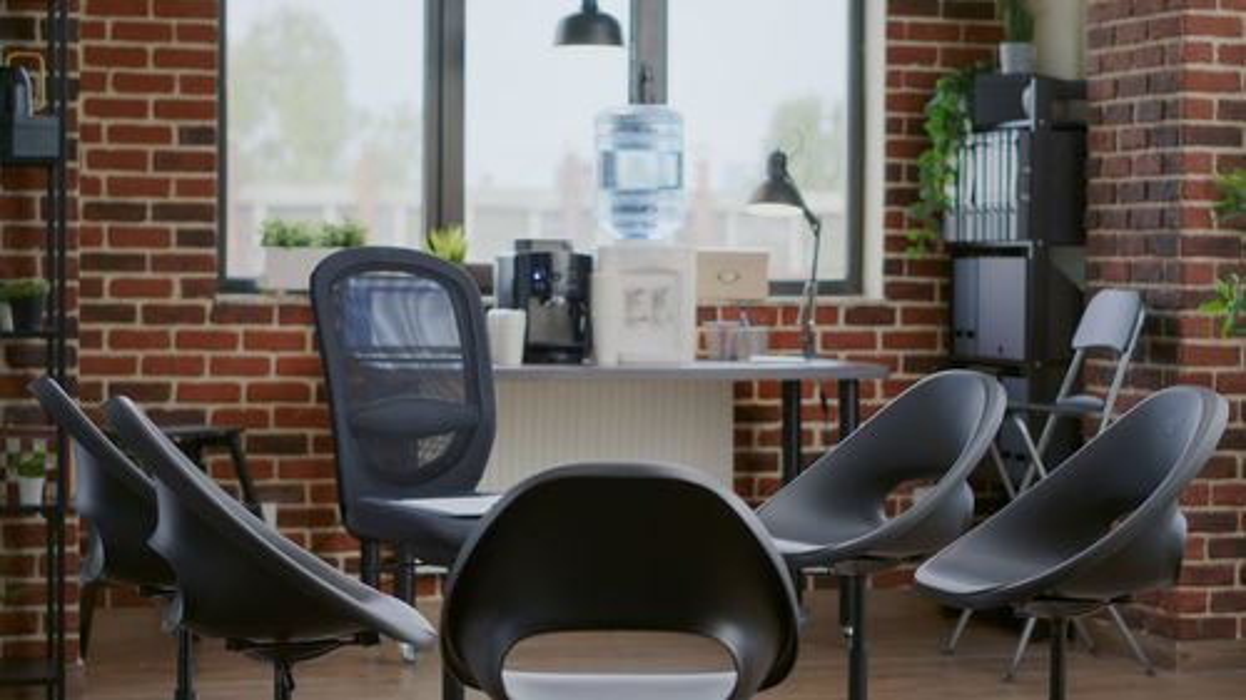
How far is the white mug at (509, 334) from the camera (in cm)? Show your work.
Endpoints: (506, 308), (506, 367)
True size ≈ 17.1 cm
Size in the image = 367 − 308 = 59 px
Focal length ≈ 1900 px
Depth = focal length × true size ÷ size in the image = 1900 × 17.1 ÷ 59 = 550.7 cm
